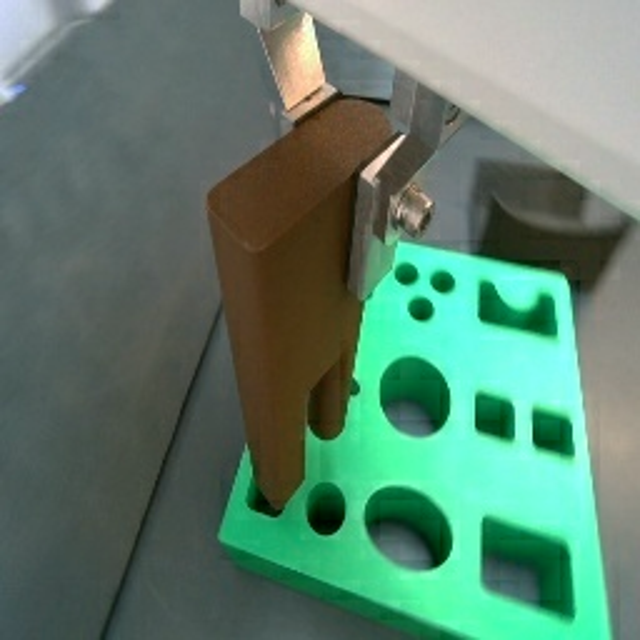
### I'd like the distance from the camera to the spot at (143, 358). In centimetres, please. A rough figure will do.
Somewhere near 33cm.

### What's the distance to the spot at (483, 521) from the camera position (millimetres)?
Around 254mm.

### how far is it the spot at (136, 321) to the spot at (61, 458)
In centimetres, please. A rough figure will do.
Around 10cm, point to point.

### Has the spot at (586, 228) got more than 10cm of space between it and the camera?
Yes.

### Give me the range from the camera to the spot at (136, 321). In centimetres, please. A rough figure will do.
Depth: 33cm.

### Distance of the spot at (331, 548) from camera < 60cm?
Yes.

